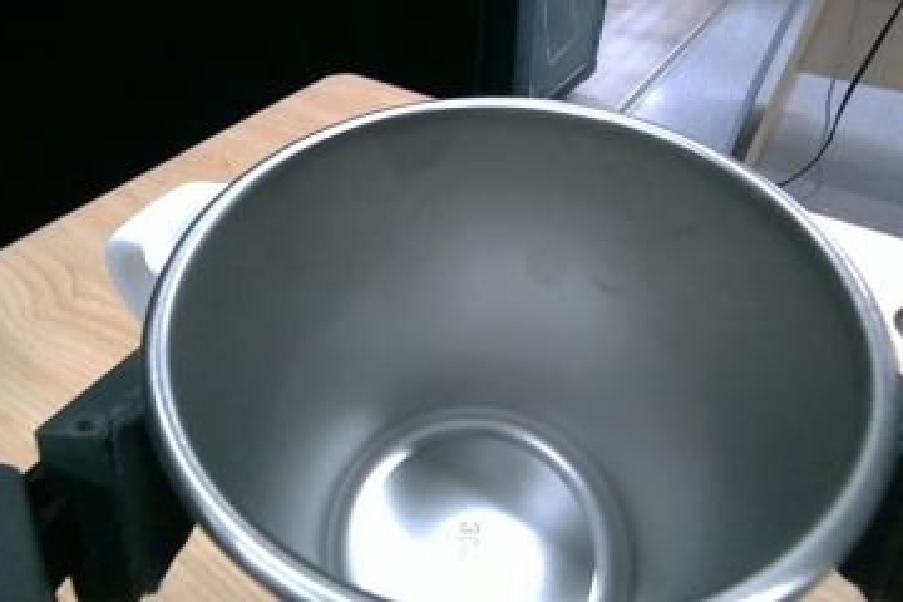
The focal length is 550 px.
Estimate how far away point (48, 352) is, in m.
0.321
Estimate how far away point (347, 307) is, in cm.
10.6
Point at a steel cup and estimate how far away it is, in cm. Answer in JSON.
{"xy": [520, 364], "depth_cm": 12.4}
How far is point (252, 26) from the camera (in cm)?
122.2
